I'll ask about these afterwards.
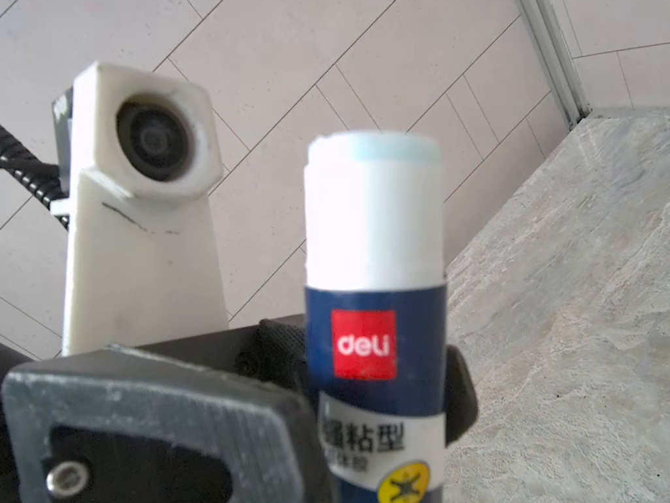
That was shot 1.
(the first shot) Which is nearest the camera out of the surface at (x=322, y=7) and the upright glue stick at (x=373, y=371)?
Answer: upright glue stick at (x=373, y=371)
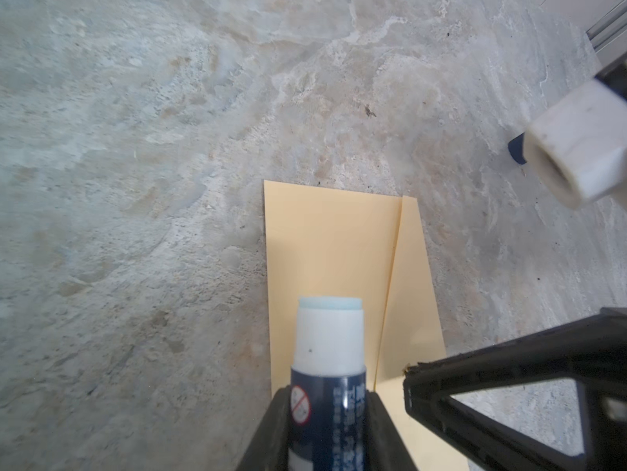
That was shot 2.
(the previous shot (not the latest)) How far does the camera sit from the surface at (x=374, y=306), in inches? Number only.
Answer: 2.4
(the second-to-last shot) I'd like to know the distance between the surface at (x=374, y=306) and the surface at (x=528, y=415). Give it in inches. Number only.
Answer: 16.5
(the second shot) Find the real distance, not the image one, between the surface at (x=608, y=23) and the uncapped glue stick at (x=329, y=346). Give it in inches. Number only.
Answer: 30.1
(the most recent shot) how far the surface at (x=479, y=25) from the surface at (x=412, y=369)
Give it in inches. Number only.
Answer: 15.2
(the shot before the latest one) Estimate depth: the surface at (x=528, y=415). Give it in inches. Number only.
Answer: 15.9
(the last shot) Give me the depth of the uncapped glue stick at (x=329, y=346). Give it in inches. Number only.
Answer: 3.1
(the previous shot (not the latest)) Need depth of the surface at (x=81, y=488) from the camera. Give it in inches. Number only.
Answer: 3.6
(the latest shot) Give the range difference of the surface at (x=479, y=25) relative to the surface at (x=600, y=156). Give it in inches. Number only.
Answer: 9.6
